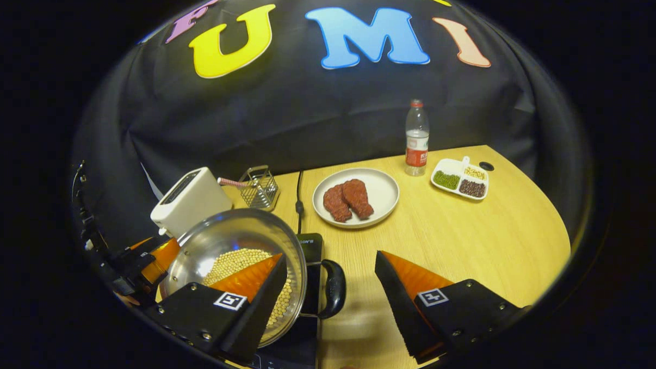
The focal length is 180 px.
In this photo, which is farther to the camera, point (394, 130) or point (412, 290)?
point (394, 130)

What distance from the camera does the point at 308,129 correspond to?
19.50 inches

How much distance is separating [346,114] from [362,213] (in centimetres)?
32.1

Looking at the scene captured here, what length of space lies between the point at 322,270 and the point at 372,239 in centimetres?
12.7

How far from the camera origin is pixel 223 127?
475 millimetres

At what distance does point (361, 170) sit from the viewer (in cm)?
45.7

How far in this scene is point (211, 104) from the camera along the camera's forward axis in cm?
41.8

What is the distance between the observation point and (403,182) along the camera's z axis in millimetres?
420

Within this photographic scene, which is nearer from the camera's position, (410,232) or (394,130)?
(410,232)

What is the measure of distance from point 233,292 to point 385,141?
546mm

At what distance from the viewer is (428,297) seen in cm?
6.1

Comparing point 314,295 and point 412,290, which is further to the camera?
point 314,295

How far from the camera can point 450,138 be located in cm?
47.8

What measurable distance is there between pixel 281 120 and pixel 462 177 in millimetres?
537

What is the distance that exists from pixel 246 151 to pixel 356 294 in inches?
21.65

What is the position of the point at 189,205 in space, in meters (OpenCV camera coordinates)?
(-0.316, 0.053, 0.302)

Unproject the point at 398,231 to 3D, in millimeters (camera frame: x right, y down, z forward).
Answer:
(135, 101, 305)

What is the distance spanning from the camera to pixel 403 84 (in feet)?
1.304

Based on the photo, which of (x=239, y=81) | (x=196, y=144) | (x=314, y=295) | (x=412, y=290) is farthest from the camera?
(x=196, y=144)

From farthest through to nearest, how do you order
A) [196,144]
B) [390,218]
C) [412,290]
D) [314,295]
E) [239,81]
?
[196,144], [239,81], [390,218], [314,295], [412,290]

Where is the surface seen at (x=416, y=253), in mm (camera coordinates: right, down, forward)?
(154, 136, 252)

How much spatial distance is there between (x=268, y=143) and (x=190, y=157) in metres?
0.343

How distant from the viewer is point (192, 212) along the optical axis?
1.013 ft
